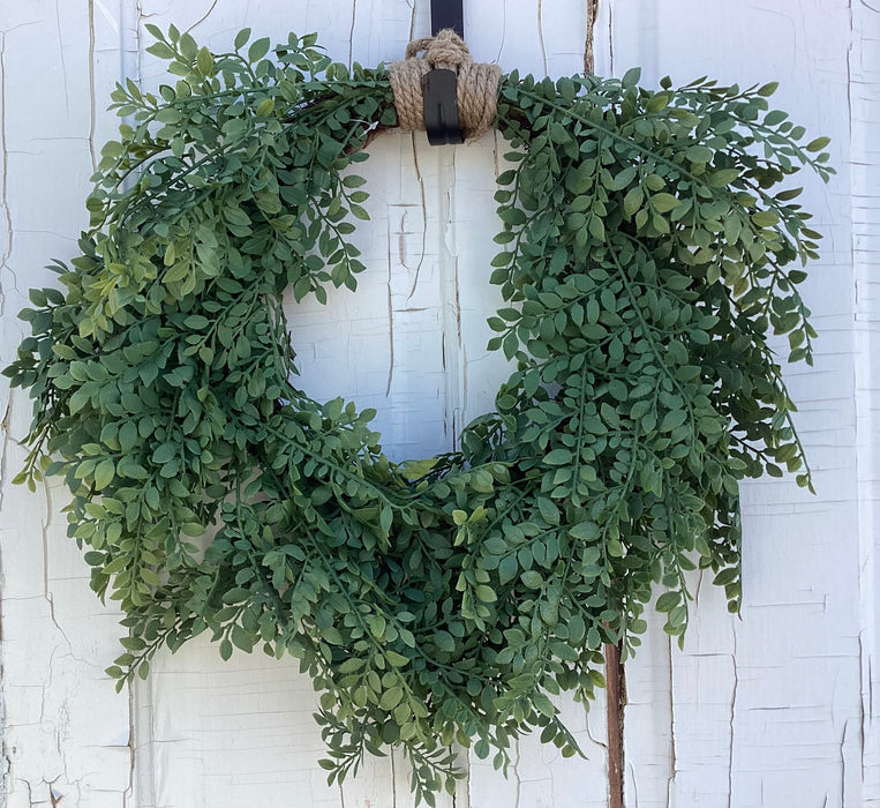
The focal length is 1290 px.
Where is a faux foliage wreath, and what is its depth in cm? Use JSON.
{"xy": [525, 478], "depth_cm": 85.4}
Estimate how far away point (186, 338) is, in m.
0.853
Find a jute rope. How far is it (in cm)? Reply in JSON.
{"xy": [467, 83], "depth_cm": 85.6}
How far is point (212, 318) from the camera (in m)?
0.862
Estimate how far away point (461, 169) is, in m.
0.945
